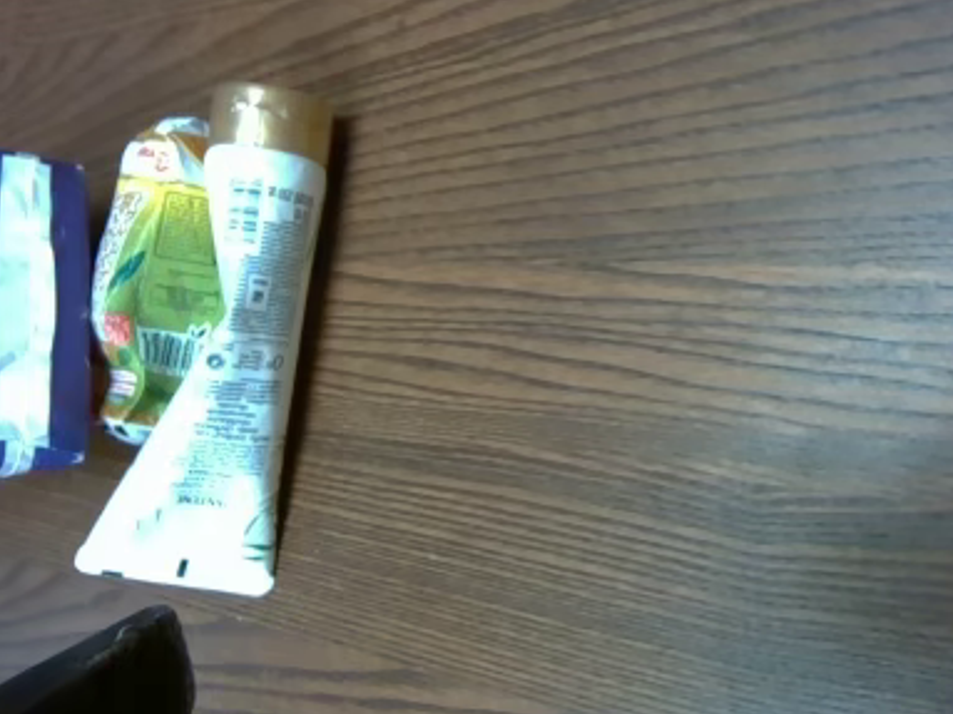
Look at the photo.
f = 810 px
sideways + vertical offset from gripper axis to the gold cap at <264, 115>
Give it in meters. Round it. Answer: 0.12m to the left, 0.03m up
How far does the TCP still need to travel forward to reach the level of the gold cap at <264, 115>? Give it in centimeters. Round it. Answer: 25cm
